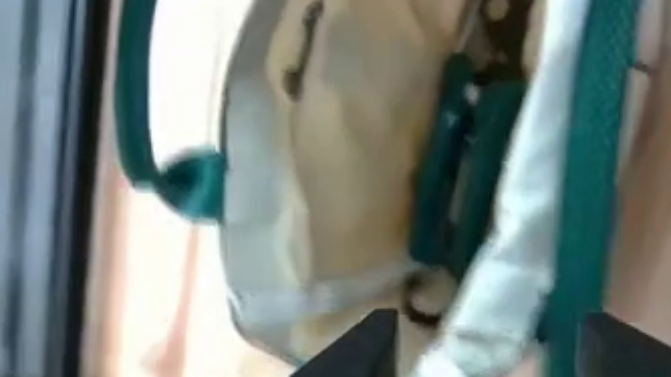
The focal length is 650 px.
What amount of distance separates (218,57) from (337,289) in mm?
249

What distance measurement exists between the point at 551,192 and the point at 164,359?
383mm

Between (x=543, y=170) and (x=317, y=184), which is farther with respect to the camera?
(x=317, y=184)

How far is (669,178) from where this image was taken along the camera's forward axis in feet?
0.963

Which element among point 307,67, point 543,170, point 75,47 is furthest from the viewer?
point 75,47

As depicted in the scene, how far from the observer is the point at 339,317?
23.8 centimetres

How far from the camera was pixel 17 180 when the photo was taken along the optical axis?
2.327m

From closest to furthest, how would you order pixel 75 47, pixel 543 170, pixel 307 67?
pixel 543 170 → pixel 307 67 → pixel 75 47

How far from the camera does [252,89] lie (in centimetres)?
22.8

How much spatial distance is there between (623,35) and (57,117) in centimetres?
45.7

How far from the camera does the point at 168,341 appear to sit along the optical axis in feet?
1.605

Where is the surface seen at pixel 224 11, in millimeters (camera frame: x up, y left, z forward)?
(113, 69, 442)

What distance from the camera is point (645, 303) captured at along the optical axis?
0.991 feet

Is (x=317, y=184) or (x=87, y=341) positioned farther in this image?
(x=87, y=341)

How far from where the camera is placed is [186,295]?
1.563 ft

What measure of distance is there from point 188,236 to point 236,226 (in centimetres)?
25.5

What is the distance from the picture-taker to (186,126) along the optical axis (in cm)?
46.7

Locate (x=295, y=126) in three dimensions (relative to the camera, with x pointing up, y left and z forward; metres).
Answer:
(0.021, 0.013, 0.235)

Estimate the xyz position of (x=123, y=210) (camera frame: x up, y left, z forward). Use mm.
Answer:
(-18, 153, 508)

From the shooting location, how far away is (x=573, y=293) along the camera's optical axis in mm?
182

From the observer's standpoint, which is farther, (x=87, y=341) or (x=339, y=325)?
(x=87, y=341)

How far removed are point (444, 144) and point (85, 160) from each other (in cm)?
33.5

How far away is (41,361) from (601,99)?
1.728 feet
